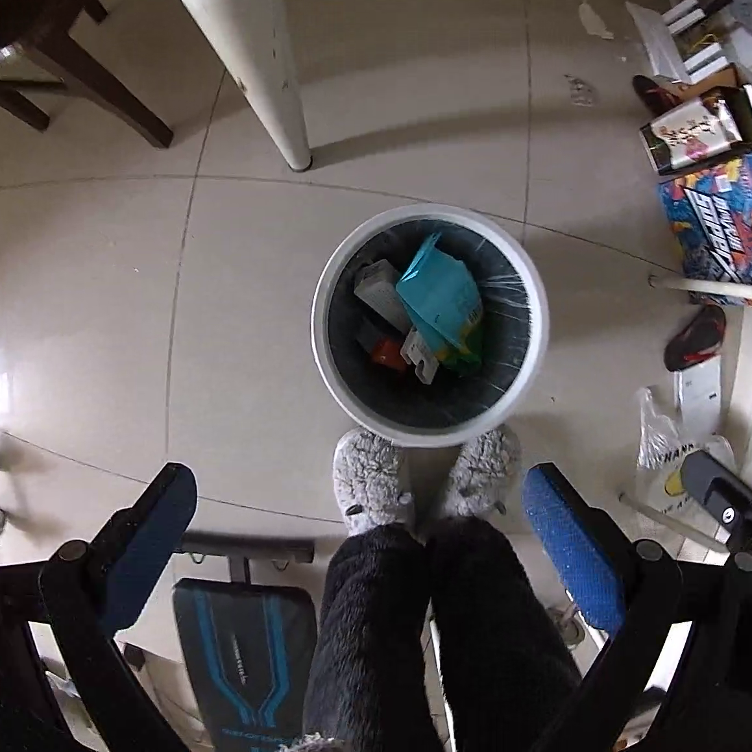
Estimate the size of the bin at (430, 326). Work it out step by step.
Physical size ≈ 25.2 cm
Edge pixels: (429, 204), (429, 446)
Size in the image = 446 − 204 = 242 px
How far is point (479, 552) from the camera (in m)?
0.513
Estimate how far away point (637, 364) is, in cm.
68.3
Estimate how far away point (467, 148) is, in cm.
63.3
